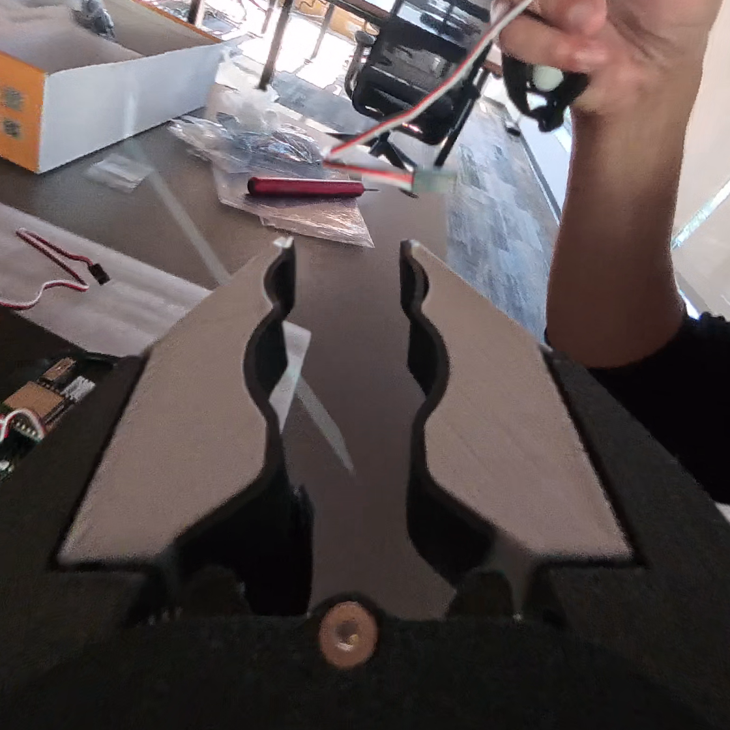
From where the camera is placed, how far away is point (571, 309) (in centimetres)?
39.2

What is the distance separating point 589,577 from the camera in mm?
65

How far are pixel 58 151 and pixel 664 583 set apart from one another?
510mm

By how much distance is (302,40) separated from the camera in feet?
14.030

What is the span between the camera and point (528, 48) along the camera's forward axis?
221 millimetres

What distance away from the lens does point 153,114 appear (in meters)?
0.542

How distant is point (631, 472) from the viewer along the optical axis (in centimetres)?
7.6

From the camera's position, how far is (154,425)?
0.081 metres

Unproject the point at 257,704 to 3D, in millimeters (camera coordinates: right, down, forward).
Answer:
(-10, 29, 51)

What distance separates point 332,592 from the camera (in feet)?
0.945

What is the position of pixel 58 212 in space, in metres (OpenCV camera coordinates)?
(-0.241, -0.123, 0.395)

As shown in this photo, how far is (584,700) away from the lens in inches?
2.06

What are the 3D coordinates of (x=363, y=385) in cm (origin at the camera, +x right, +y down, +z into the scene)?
(-0.2, 1.1, 40.7)
